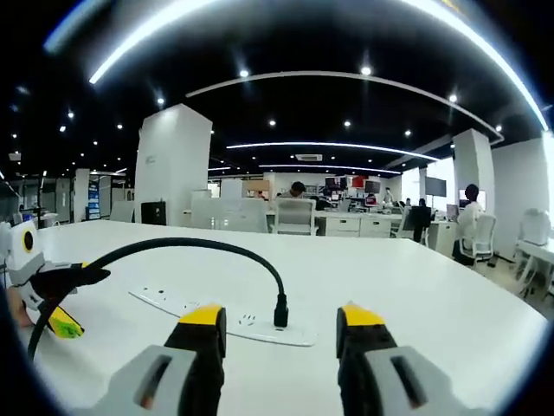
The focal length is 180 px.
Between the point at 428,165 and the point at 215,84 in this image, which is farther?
the point at 428,165

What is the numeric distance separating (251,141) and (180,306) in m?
5.380

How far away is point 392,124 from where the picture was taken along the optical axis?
325.4 centimetres

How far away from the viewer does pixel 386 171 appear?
4799mm

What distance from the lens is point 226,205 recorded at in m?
1.040

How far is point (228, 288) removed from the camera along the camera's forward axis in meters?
0.300

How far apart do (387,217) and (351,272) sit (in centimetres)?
208.2

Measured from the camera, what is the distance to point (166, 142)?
2287 millimetres

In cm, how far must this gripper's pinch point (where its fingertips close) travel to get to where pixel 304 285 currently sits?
21.0

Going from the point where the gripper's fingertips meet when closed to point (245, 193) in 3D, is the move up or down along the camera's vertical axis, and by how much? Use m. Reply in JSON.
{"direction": "up", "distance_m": 0.389}

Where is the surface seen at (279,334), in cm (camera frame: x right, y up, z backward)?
(-0.1, -13.6, -18.7)

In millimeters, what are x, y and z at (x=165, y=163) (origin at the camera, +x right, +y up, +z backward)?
(-1751, 858, -2324)

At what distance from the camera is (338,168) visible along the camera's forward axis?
5.066 meters

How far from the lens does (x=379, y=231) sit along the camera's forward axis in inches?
76.81

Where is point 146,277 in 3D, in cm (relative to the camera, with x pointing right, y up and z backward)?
(-27.3, -12.0, -28.8)

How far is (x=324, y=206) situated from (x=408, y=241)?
2.650 m

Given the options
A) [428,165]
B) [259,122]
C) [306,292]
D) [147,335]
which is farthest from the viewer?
[428,165]

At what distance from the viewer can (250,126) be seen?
4.152 m

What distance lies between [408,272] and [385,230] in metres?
1.853

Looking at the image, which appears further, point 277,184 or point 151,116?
point 277,184

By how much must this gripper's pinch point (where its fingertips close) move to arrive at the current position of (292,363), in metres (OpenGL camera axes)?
(0.001, -0.088, -0.012)

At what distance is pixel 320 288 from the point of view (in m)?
0.311

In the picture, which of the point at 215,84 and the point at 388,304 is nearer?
the point at 388,304

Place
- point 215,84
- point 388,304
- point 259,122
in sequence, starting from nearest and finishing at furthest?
1. point 388,304
2. point 215,84
3. point 259,122

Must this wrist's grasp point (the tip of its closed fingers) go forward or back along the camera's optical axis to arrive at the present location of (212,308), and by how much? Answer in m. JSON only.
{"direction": "back", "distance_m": 0.030}

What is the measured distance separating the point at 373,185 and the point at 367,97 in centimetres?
265.8

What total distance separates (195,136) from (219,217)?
2509 millimetres
